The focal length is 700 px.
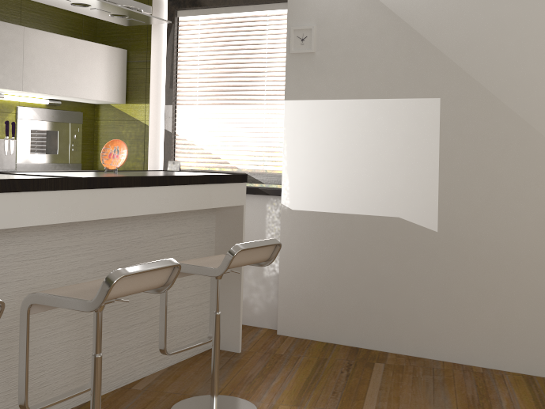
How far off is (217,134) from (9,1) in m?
1.77

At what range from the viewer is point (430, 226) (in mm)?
4425

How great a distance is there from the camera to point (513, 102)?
415cm

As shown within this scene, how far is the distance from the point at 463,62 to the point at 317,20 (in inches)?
41.1

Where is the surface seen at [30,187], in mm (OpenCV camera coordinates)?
(-982, -72, 2869)

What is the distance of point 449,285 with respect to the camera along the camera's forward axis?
439 cm

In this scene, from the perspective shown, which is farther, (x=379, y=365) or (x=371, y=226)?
(x=371, y=226)

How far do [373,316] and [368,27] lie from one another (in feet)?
6.23

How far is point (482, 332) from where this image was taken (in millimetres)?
4310

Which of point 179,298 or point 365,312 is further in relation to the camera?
point 365,312

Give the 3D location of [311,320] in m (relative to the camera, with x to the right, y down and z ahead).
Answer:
(0.27, 0.79, 4.85)

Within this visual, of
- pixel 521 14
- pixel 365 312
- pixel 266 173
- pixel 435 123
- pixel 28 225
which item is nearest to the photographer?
pixel 28 225

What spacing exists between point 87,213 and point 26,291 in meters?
0.43

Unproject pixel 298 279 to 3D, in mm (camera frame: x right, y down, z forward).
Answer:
(181, 518, 4875)

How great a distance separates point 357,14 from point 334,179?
3.62 feet

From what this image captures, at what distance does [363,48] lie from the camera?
4.57 m

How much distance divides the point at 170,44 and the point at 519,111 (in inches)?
111

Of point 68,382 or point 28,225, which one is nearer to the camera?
point 28,225

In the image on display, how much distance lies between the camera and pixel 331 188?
473cm

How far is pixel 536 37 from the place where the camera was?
4070mm

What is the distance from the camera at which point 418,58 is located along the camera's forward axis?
173 inches

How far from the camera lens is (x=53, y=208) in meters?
2.99

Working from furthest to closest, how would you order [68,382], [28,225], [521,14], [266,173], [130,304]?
[266,173], [521,14], [130,304], [68,382], [28,225]
